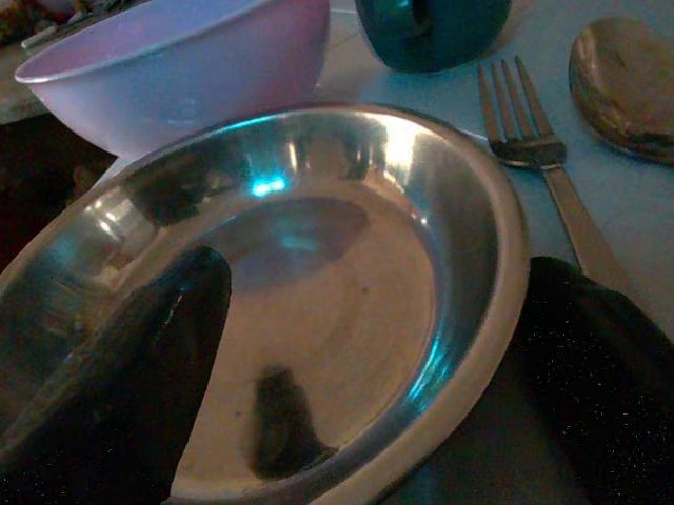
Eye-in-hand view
Operator: How far into the scene is the fork located at column 549, row 168, counting from the camera, in millimeters? Reply in plain English.
Robot: The camera is 132 mm from the fork located at column 549, row 168.
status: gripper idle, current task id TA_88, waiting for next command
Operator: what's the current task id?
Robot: it's TA_88
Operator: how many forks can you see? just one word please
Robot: one
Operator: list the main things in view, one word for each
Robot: bowl, dish, fork, spoon, cup
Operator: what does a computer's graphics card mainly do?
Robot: renders images for the display
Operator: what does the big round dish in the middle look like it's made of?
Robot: it looks like it's made of shiny metal, probably stainless steel.
Operator: Between the plate located at column 348, row 263 and the fork located at column 549, row 168, what's the distance, in millimeters? Reply in plain English.
Robot: About 70 mm.
